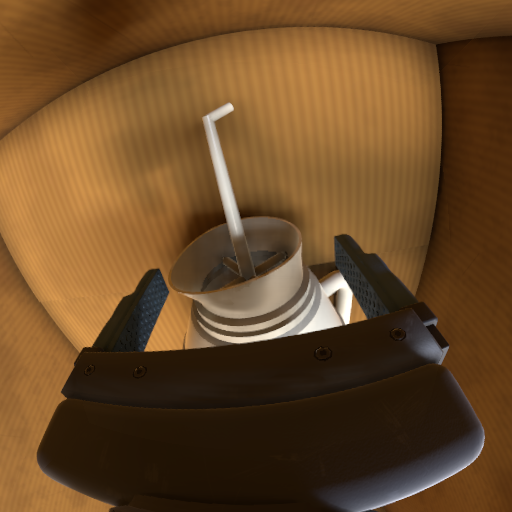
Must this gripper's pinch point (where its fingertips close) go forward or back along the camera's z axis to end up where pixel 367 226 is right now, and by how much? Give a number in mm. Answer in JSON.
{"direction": "forward", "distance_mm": 66}

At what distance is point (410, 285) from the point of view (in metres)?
0.268

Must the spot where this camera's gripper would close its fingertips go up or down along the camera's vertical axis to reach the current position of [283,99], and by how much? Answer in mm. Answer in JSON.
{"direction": "up", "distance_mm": 123}

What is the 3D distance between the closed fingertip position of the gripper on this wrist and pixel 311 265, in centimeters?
11.0

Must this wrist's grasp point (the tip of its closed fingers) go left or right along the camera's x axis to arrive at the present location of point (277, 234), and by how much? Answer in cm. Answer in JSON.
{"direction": "right", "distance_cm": 2.1}

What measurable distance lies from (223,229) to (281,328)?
0.271 ft

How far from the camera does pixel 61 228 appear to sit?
0.662 feet

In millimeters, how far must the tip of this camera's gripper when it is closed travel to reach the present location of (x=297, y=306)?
40

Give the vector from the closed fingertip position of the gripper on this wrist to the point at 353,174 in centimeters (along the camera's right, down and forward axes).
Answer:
(8.9, -7.6, 3.9)

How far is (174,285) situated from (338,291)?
18.0 centimetres

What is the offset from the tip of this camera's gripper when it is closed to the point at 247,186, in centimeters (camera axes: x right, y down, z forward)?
(-0.1, -6.3, 4.3)

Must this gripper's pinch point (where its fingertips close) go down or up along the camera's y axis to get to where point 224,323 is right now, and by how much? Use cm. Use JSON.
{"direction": "down", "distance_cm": 3.1}

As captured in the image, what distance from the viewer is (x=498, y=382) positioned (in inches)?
5.07

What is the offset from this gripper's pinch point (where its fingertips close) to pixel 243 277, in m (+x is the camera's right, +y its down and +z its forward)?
(-0.002, 0.007, 0.003)

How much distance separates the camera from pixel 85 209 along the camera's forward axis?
0.194 metres

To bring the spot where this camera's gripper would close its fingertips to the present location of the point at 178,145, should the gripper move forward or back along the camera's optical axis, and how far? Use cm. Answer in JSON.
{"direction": "forward", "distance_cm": 2.1}

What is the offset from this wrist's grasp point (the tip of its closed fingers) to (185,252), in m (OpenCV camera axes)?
(-0.040, -0.008, 0.003)

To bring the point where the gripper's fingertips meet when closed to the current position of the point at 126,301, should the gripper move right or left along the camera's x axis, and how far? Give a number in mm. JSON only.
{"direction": "left", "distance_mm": 64}

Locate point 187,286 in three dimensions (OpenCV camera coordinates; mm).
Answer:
(-41, 18, 142)

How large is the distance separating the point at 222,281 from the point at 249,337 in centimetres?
8.9
